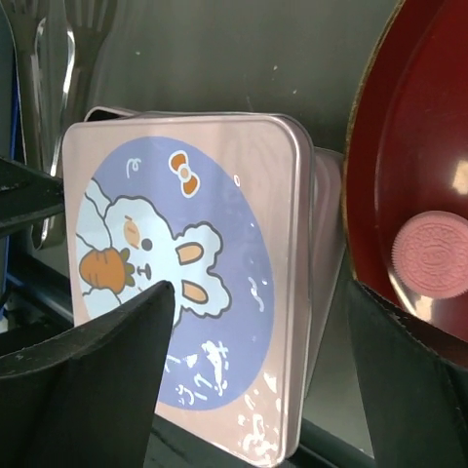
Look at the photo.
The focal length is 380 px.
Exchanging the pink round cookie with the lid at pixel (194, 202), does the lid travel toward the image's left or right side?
Right.
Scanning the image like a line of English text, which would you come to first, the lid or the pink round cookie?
The lid.
